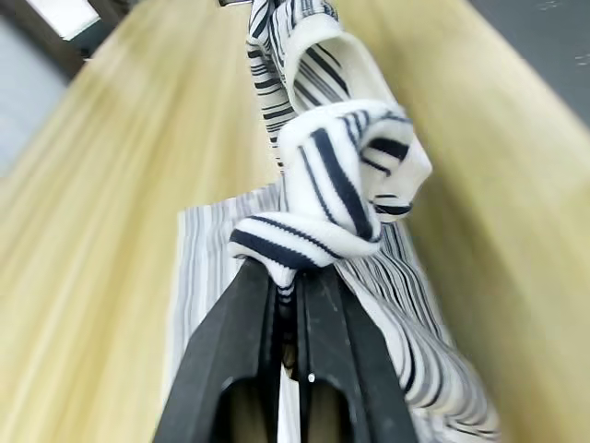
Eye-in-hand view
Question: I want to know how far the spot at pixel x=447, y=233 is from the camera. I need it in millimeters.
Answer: 228 mm

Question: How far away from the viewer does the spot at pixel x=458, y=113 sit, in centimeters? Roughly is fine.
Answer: 29 cm

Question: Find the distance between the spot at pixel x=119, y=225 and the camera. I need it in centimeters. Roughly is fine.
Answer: 41 cm

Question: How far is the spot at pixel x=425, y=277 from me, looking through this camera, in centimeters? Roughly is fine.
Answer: 22 cm

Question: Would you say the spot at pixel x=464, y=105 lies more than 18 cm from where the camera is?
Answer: yes

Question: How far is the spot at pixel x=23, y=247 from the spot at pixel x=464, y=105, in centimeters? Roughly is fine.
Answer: 69 cm

